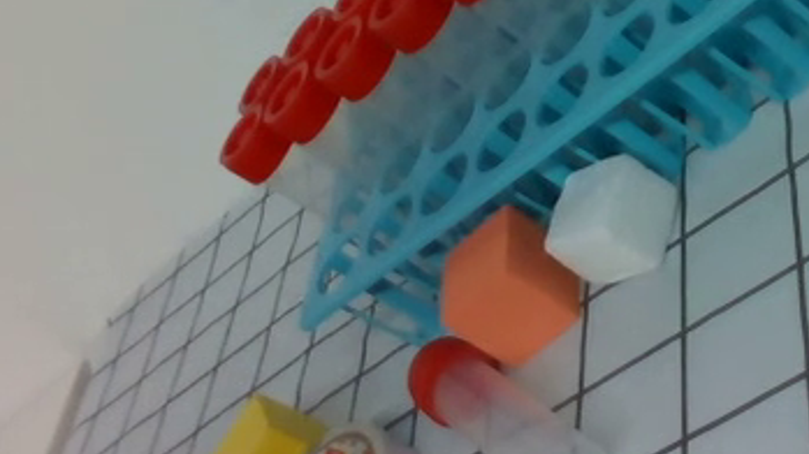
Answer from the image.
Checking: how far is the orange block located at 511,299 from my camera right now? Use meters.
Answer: approx. 0.446 m
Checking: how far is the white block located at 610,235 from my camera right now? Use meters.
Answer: approx. 0.427 m
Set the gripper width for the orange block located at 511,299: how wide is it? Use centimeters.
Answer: approx. 3.8 cm
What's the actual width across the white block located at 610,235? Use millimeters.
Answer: approx. 38 mm
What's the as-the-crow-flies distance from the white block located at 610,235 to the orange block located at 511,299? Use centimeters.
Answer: approx. 4.3 cm
